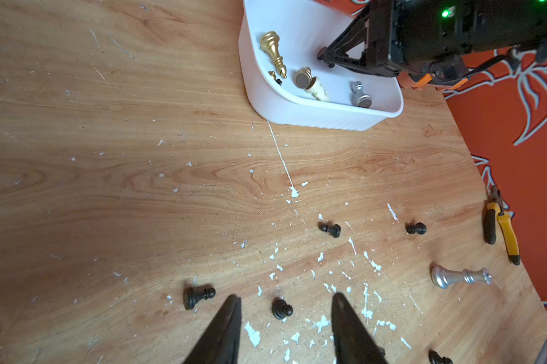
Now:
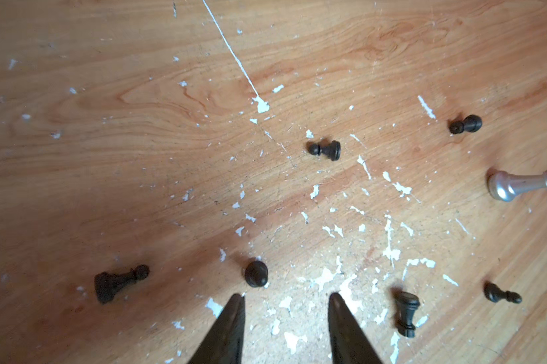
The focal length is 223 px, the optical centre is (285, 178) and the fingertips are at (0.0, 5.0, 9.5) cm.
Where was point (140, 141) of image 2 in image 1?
[221, 202]
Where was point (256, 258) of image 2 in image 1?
[280, 298]
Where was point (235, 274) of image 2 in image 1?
[265, 307]
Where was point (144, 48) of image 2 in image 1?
[232, 145]
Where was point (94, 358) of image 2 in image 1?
[168, 353]
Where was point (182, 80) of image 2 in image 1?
[251, 168]
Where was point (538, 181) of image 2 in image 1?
[460, 276]
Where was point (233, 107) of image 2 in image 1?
[277, 190]
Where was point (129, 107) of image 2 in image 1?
[219, 180]
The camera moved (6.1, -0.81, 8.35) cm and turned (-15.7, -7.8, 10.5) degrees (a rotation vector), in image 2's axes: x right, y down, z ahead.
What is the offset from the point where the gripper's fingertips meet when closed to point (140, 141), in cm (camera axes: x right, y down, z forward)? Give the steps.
In image 1: (221, 202)
Lens distortion: small
With the camera's turn undone = (221, 202) rotated by (15.7, 7.8, -10.5) degrees = (252, 149)
Shift in x = 252 - 140 = 112 px
Pixels from centre = 252 - 285 = -33 px
Depth = (focal length * move right - pixels from centre * move ahead) / shift = (223 * 6.1 - (-33) * 8.35) / 112 = (1360.3 - (-275.55)) / 112 = 1635.85 / 112 = 14.6 cm
Right of the camera = (x - centre x) * depth / focal length = (140 - 285) * 14.6 / 223 = -9.5 cm
Down from the camera = (y - centre y) * depth / focal length = (141 - 178) * 14.6 / 223 = -2.4 cm
From the fingertips = (right, down, depth) - fingertips = (-9.5, -2.4, 14.6) - (0.0, 5.0, 9.5) = (-9.5, -7.4, 5.1) cm
Would closing now pinch that exact spot? no
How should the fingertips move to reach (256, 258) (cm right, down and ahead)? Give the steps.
In image 1: (280, 298)
Lens distortion: small
With the camera's turn undone = (280, 298) rotated by (15.7, 7.8, -10.5) degrees = (324, 225)
Shift in x = 324 - 256 = 68 px
Pixels from centre = 324 - 285 = 39 px
Depth = (focal length * move right - pixels from centre * move ahead) / shift = (223 * 6.1 - 39 * 8.35) / 68 = (1360.3 - 325.65) / 68 = 1034.65 / 68 = 15.2 cm
Right of the camera ~ -1.9 cm
Down from the camera ~ 5.1 cm
From the fingertips = (right, down, depth) - fingertips = (-1.9, 5.1, 15.2) - (0.0, 5.0, 9.5) = (-1.9, 0.1, 5.7) cm
Would closing now pinch that exact spot? no
